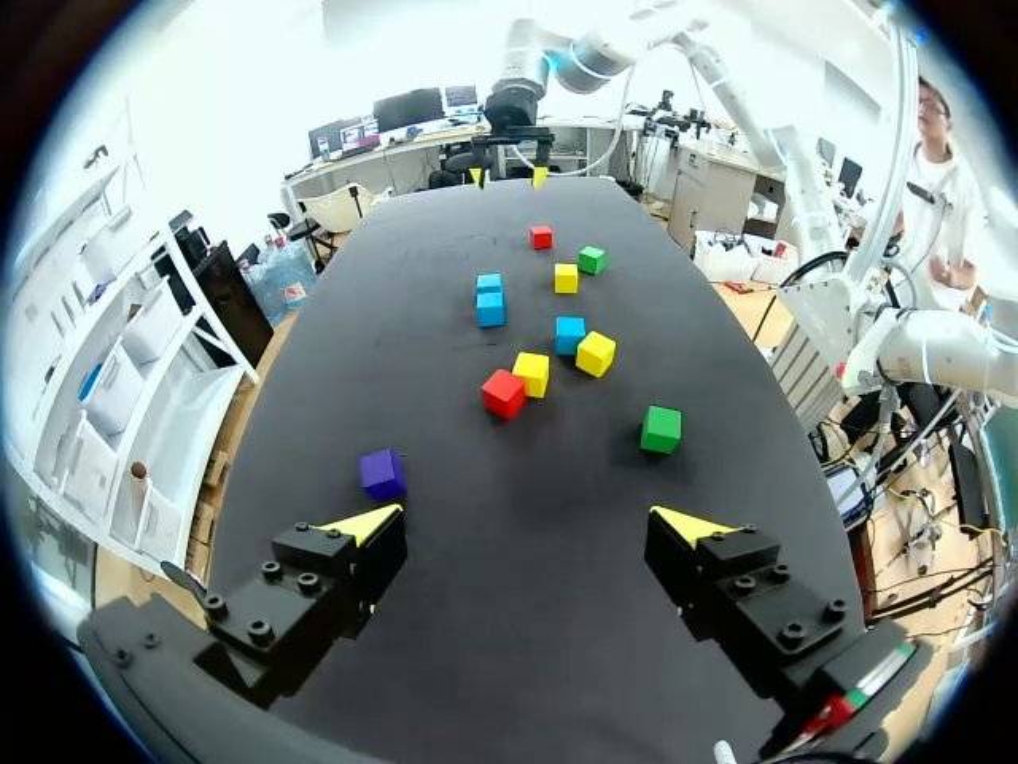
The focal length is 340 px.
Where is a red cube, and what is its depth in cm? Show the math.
Location: (503, 390)
Edge pixels: (485, 382), (522, 403)
Size in the image = √((522 − 485)² + (403 − 382)²) = 43 px
Actual size ≈ 4.0 cm
Distance from the camera = focal length × actual size / size in the image = 340 × 4.0 / 43 = 31.6 cm
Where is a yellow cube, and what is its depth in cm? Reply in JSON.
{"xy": [595, 354], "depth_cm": 32.9}
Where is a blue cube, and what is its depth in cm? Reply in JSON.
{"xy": [570, 330], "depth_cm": 35.3}
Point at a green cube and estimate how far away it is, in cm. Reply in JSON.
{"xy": [662, 422], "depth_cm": 27.6}
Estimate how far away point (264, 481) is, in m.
0.274
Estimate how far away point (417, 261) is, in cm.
52.7
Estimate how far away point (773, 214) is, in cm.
163.7
